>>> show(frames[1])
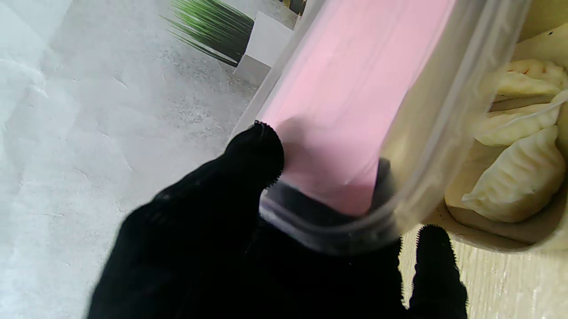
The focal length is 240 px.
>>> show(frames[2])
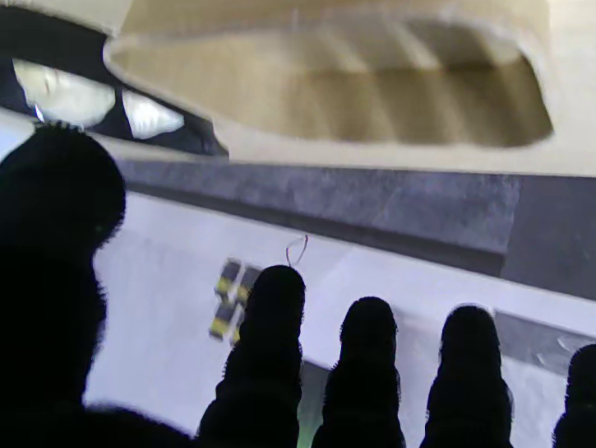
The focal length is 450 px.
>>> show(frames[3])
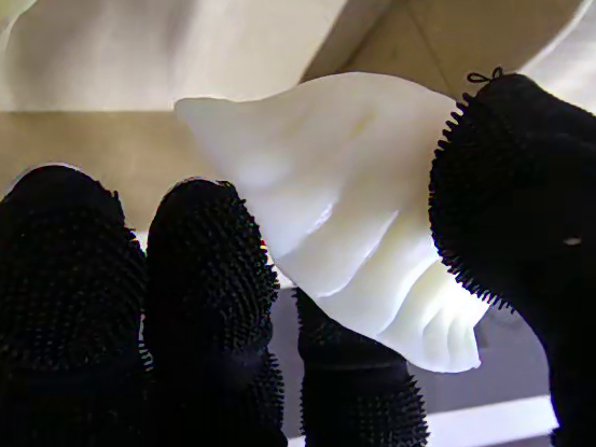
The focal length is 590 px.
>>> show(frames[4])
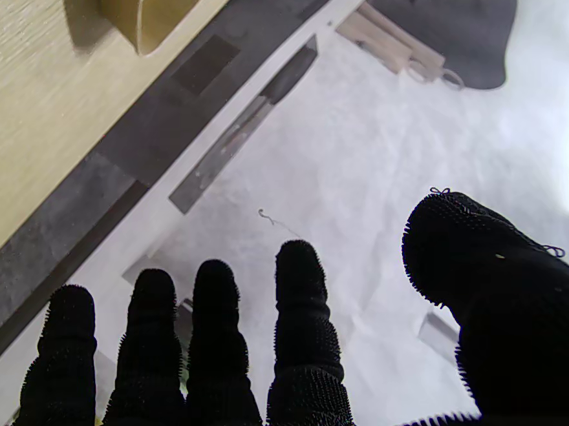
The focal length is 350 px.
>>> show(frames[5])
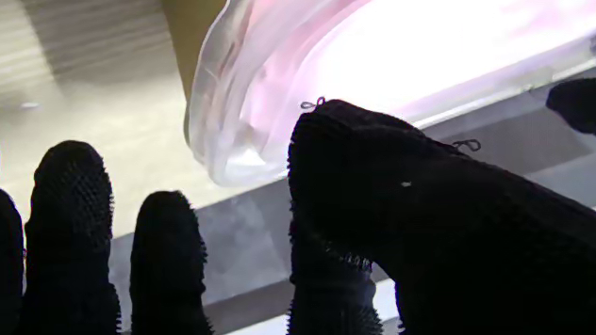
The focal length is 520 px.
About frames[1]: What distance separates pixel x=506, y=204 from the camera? 6.1 inches
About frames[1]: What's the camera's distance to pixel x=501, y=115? 6.9 inches
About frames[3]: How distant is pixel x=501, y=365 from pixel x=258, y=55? 13.9 inches
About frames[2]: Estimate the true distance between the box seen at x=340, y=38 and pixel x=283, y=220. 13.9 inches
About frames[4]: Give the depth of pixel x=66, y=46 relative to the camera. 10.1 inches
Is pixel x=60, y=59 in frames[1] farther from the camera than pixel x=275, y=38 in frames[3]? yes
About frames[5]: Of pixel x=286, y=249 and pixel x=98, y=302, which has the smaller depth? pixel x=98, y=302
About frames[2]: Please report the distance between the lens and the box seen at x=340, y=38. 7.9 inches
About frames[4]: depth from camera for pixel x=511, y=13 34.3 inches
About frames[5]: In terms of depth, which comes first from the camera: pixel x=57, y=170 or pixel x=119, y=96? pixel x=57, y=170
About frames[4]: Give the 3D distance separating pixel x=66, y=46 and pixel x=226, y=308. 10.2 inches
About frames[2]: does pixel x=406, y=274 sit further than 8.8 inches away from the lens yes
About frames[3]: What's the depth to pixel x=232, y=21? 6.4 inches
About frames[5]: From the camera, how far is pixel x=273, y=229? 16.0 inches
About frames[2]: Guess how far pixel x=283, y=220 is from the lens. 21.3 inches
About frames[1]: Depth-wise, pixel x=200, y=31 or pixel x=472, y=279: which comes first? pixel x=472, y=279
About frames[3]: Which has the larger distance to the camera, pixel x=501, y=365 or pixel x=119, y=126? pixel x=501, y=365
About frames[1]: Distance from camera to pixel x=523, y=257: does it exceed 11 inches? no
